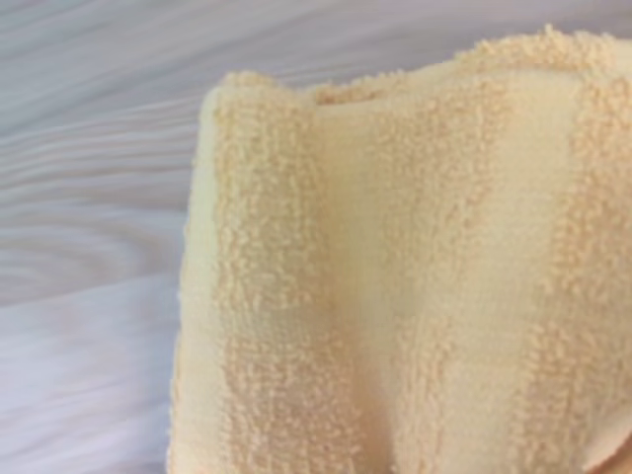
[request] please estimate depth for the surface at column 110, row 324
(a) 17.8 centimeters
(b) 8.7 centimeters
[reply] a
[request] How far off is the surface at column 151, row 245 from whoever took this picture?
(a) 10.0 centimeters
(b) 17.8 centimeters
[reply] b
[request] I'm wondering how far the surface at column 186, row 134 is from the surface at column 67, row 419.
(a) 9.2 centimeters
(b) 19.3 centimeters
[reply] a
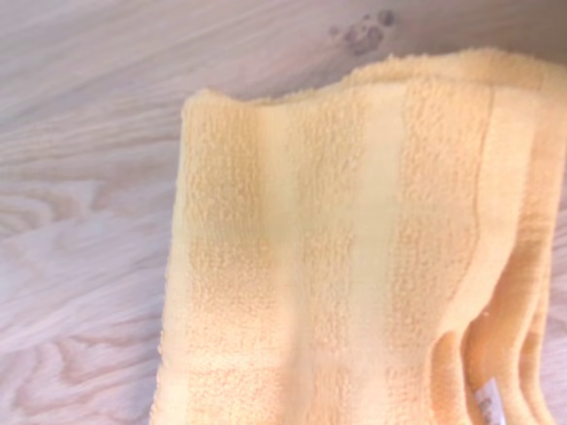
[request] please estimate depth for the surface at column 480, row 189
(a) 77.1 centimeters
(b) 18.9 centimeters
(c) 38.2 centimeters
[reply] b
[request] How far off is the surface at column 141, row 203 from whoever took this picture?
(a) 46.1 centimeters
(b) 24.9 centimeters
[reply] b
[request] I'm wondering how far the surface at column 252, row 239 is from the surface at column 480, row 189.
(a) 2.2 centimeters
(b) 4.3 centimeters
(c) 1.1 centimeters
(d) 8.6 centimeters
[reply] d
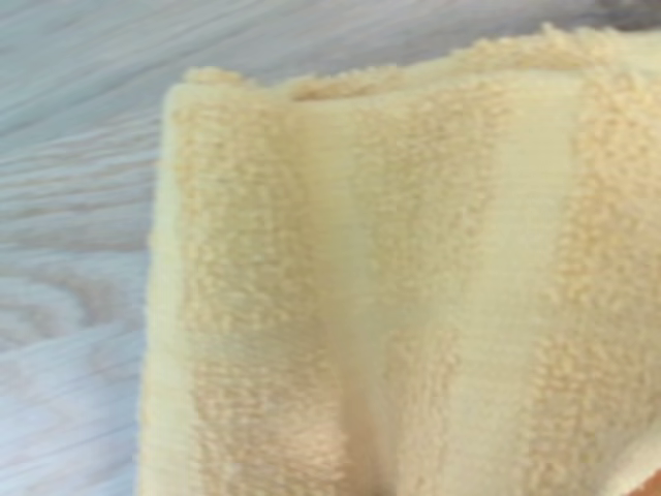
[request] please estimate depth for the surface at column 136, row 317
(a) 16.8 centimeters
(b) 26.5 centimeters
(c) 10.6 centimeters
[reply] a
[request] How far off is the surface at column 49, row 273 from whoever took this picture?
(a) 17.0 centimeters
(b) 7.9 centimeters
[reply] a
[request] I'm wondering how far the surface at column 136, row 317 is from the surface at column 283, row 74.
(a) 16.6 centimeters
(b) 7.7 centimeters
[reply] b
